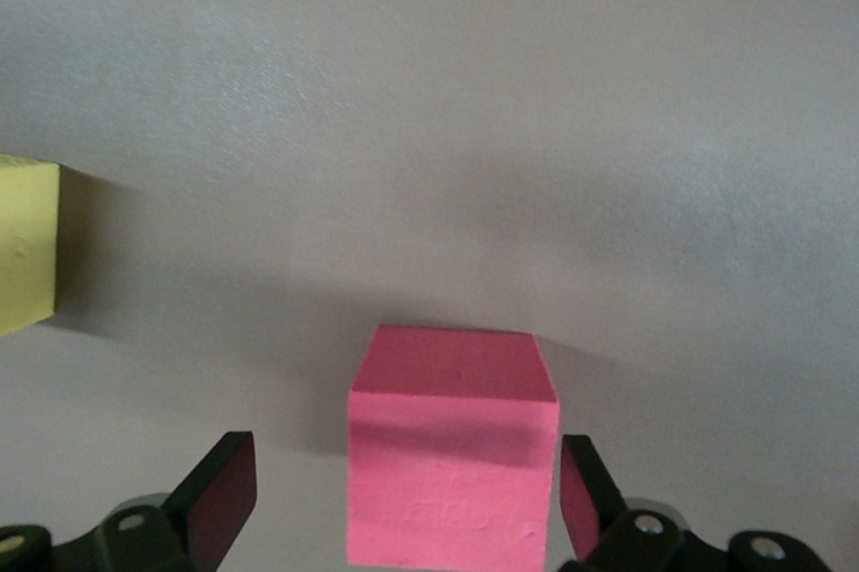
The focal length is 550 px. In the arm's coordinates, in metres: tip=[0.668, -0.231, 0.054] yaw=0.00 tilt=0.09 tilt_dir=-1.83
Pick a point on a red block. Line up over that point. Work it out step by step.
Red block: pixel (452, 446)
Going straight down, the gripper lands at: (407, 467)
Error right in the picture ~ 0.014 m
Error up in the picture ~ 0.006 m
Picture right, in the arm's axes = (cos(yaw), sin(yaw)) = (cos(0.00), sin(0.00)) = (1.000, 0.000)
Picture up, in the arm's axes = (-sin(yaw), cos(yaw)) = (0.000, 1.000)
Move = error right * picture right + error up * picture up = 0.014 * (1.000, 0.000) + 0.006 * (0.000, 1.000) = (0.014, 0.006) m
Target = tip + move = (0.668, -0.231) + (0.014, 0.006) = (0.682, -0.225) m
Length of the move = sqrt(0.014**2 + 0.006**2) = 0.015 m
Already lined up (within 0.02 m)? 0.015 < 0.02, so yes
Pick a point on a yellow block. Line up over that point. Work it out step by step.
Yellow block: pixel (14, 247)
Going straight down, the gripper lands at: (407, 467)
Error right in the picture ~ -0.142 m
Error up in the picture ~ 0.063 m
Picture right, in the arm's axes = (cos(yaw), sin(yaw)) = (cos(0.00), sin(0.00)) = (1.000, 0.000)
Picture up, in the arm's axes = (-sin(yaw), cos(yaw)) = (0.000, 1.000)
Move = error right * picture right + error up * picture up = -0.142 * (1.000, 0.000) + 0.063 * (0.000, 1.000) = (-0.142, 0.063) m
Target = tip + move = (0.668, -0.231) + (-0.142, 0.063) = (0.526, -0.168) m
Length of the move = sqrt((-0.142)**2 + 0.063**2) = 0.155 m
Already lined up (within 0.02 m)? 0.155 >= 0.02, so no
